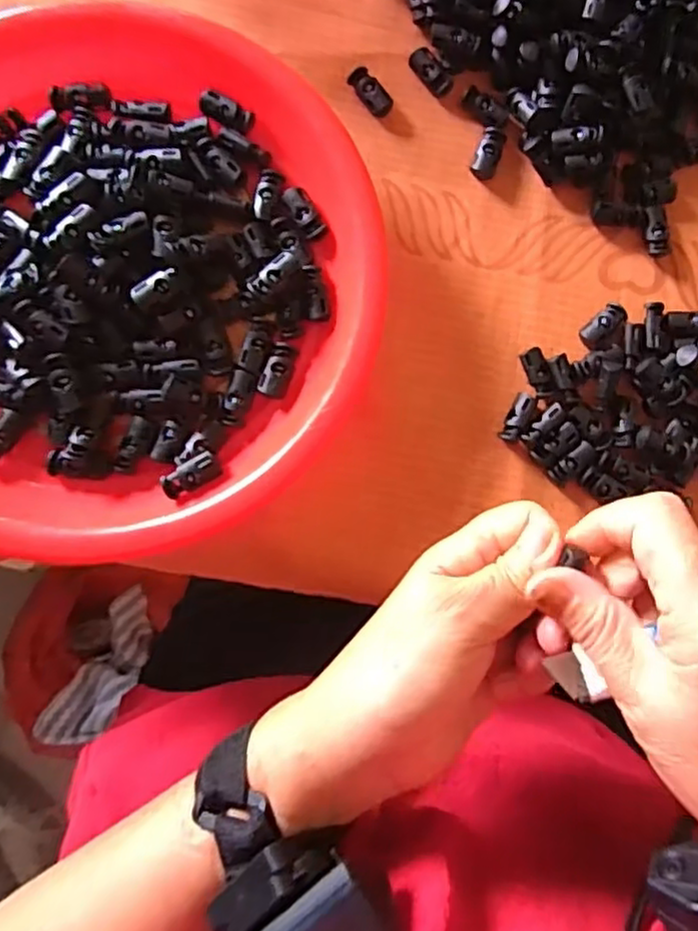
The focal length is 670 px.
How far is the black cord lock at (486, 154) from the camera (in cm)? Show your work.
Endpoints: (497, 127), (479, 181)
Real span ≈ 3.2 cm
Span in pixels = √((497 - 479)² + (181 - 127)²) = 57 px
Distance from the camera = focal length × real span / span in pixels = 670 × 3.2 / 57 = 37.6 cm
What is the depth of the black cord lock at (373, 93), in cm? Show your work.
Endpoints: (352, 70), (389, 115)
Real span ≈ 3.2 cm
Span in pixels = √((389 - 352)² + (115 - 70)²) = 58 px
Distance from the camera = focal length × real span / span in pixels = 670 × 3.2 / 58 = 37.0 cm
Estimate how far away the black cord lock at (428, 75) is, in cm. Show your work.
Endpoints: (414, 51), (448, 93)
Real span ≈ 3.0 cm
Span in pixels = √((448 - 414)² + (93 - 51)²) = 54 px
Distance from the camera = focal length × real span / span in pixels = 670 × 3.0 / 54 = 37.2 cm
